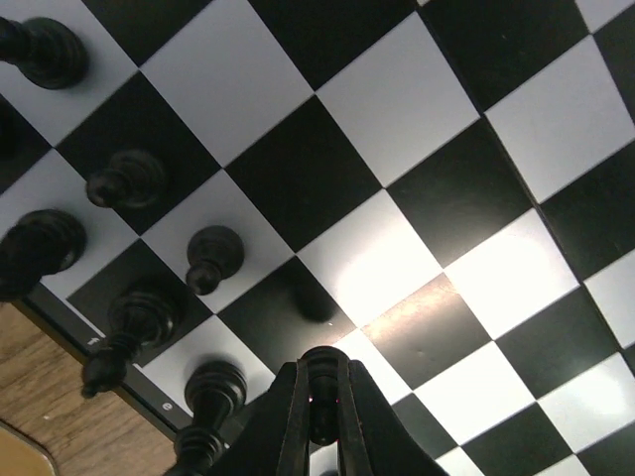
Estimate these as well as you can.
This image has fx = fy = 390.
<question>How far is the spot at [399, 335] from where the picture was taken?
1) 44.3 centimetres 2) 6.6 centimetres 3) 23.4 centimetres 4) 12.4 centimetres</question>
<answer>4</answer>
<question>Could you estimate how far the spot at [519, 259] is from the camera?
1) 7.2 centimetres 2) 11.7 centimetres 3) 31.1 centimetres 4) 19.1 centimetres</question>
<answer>2</answer>
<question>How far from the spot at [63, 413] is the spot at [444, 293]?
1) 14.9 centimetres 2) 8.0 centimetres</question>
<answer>1</answer>
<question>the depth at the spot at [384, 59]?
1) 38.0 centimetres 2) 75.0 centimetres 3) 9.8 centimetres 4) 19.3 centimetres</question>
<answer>3</answer>
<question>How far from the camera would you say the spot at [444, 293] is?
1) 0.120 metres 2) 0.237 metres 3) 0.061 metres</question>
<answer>1</answer>
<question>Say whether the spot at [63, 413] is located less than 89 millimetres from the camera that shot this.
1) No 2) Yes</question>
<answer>1</answer>
